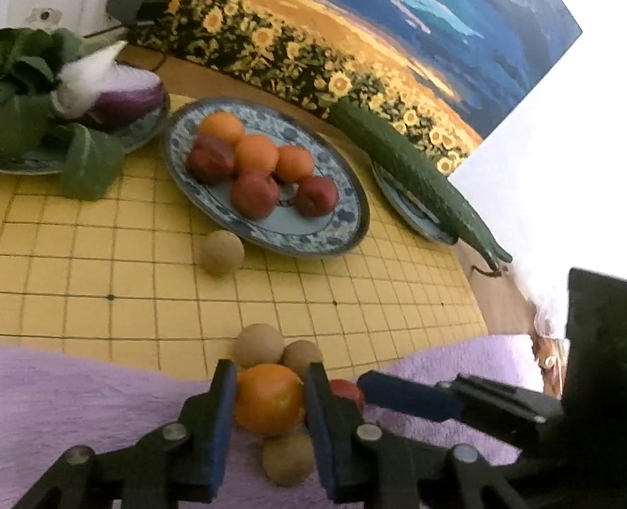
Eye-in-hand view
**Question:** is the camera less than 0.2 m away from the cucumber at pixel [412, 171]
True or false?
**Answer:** False.

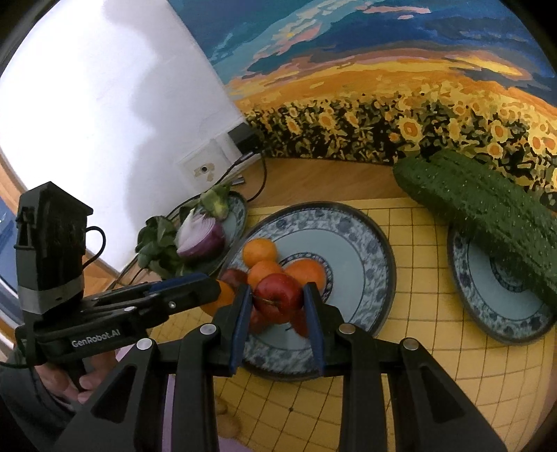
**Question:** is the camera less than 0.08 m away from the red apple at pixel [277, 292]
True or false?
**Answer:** False.

